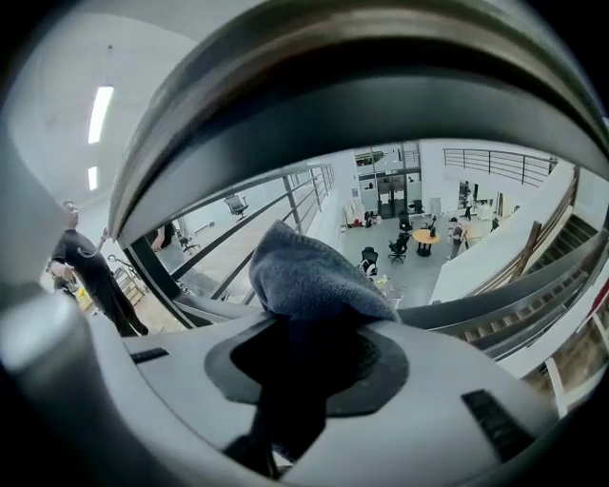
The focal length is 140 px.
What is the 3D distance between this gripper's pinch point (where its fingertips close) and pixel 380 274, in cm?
513.4

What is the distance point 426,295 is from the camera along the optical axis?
3.211 metres

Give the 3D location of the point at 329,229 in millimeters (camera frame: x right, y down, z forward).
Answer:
(351, -129, 2026)

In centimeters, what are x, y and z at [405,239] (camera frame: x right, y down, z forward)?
(330.5, 1.8, 415.8)

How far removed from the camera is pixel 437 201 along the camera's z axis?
6.003m

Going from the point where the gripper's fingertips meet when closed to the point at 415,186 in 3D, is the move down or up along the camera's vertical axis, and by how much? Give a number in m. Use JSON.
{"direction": "up", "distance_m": 2.908}

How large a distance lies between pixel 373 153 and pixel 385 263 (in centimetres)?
573.4

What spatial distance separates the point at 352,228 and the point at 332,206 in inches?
211.66

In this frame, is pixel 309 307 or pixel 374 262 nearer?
pixel 309 307

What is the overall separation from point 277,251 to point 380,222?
873.4 cm

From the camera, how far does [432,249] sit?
15.010ft

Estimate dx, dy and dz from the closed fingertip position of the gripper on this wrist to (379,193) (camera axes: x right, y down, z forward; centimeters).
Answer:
(412.7, -256.6, 718.6)

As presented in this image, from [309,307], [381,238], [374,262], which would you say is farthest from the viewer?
[381,238]

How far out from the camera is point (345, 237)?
7281 millimetres

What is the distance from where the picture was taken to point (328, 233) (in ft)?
6.321

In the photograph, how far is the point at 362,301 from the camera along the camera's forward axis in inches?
3.88

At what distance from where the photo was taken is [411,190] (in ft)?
21.898

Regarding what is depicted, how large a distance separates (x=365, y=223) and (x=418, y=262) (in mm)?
3896

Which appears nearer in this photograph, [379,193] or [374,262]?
[374,262]

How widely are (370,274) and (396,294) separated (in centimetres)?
102.3

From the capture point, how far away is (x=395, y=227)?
6696mm

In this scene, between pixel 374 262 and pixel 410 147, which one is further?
pixel 410 147

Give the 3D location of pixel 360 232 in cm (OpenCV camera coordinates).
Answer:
(292.3, -32.6, 734.1)

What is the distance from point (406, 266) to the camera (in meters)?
4.372

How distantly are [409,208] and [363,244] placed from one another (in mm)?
3948

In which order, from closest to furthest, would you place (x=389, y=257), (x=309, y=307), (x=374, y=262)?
(x=309, y=307), (x=374, y=262), (x=389, y=257)
